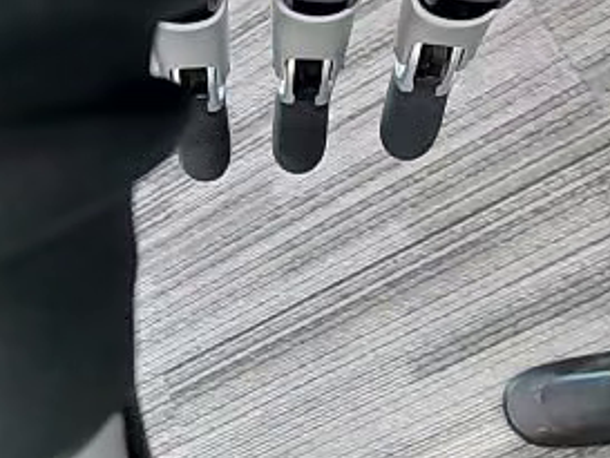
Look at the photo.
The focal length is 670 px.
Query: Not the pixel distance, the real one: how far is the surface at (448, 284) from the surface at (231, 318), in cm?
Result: Around 20.5cm.
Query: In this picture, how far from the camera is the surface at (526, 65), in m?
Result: Depth: 0.594m.
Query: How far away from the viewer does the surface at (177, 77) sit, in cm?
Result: Depth: 14.6cm.
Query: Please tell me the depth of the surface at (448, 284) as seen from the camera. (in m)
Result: The depth is 0.597m.
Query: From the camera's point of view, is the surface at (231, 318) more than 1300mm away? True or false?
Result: False.
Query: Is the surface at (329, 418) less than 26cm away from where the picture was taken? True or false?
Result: False.
